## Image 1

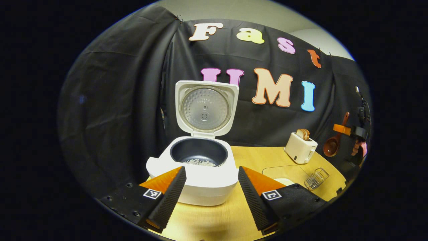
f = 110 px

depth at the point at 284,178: 335mm
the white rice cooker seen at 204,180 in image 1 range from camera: 179mm
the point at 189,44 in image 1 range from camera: 631mm
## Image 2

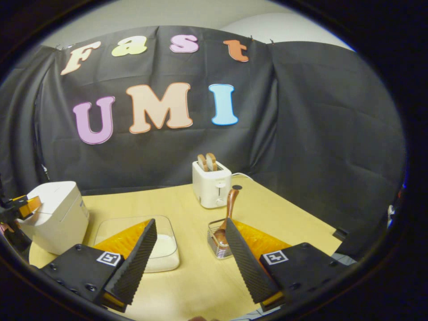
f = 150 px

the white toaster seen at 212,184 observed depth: 243mm
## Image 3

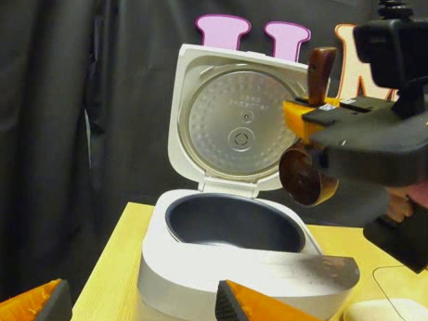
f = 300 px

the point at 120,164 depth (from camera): 778mm
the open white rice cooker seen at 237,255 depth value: 259mm
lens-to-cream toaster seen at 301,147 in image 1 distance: 441mm
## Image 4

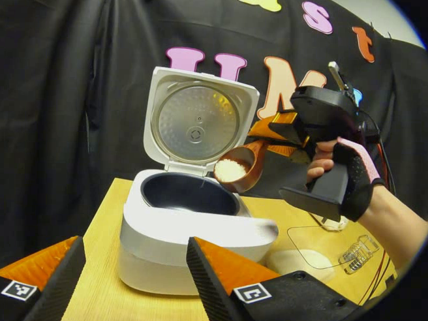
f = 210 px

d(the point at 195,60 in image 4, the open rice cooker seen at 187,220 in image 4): 691mm
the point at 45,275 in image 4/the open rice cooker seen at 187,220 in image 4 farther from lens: The open rice cooker seen at 187,220 in image 4
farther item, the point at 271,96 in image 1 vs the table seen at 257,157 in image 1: The point at 271,96 in image 1
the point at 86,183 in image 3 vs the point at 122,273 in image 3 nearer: The point at 122,273 in image 3
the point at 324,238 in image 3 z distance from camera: 703mm
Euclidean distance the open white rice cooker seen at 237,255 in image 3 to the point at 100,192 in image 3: 637mm
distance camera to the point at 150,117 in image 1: 627mm
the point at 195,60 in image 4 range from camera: 713mm
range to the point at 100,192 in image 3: 795mm
